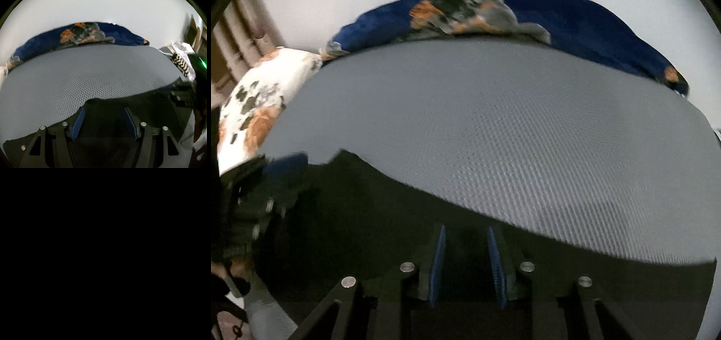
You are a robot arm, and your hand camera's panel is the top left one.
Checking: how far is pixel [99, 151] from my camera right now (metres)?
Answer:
0.10 m.
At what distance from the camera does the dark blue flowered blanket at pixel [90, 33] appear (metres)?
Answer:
0.33 m.
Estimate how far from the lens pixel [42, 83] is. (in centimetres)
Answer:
20 cm.
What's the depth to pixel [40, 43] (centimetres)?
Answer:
25 cm.
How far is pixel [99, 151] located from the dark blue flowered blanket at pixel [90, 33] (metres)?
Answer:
0.44 m.
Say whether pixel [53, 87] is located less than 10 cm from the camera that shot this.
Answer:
No.
